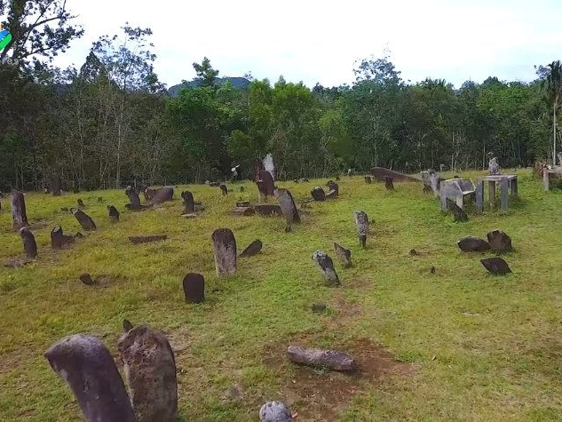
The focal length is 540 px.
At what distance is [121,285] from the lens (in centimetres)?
957

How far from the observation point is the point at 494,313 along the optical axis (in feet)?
24.5

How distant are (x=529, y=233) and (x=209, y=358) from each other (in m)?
8.96

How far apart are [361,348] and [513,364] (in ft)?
5.69

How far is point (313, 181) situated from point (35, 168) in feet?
61.4

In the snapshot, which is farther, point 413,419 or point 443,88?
point 443,88

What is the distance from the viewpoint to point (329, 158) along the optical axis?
3989 centimetres

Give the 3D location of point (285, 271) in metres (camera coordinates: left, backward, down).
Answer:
(-0.09, -10.12, 1.13)

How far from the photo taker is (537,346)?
6.36 metres

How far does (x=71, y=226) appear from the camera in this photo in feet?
53.2

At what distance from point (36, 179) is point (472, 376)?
3693 cm

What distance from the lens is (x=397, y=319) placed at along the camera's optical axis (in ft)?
24.5

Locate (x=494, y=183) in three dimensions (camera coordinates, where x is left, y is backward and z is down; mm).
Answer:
(-6329, -15675, -815)

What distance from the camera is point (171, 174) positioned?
3764cm

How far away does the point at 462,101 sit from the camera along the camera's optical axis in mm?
44531

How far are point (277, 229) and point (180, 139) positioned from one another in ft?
75.0

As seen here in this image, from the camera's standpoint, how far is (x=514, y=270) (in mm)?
9461

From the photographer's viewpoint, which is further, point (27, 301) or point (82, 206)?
point (82, 206)

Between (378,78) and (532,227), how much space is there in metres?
30.8

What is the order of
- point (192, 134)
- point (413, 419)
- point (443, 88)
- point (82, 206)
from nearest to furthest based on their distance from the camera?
point (413, 419)
point (82, 206)
point (192, 134)
point (443, 88)

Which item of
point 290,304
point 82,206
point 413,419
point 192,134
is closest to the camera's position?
point 413,419

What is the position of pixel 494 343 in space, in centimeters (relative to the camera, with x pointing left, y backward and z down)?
(-261, -650, 162)

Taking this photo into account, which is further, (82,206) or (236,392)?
(82,206)
